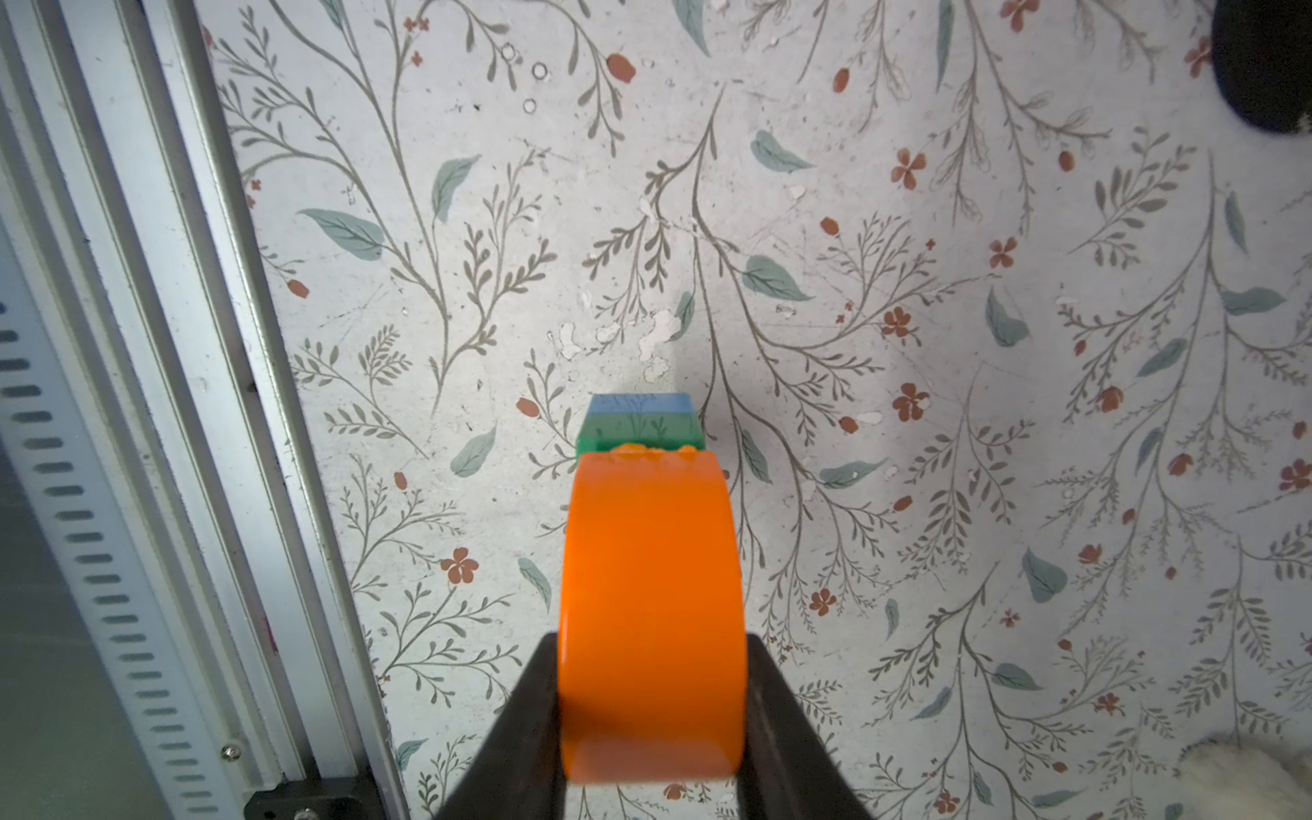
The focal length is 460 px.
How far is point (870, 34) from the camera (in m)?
0.175
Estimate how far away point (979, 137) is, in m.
0.185
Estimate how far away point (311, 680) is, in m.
0.247
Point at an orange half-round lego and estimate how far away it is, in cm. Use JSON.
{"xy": [653, 630], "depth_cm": 7.6}
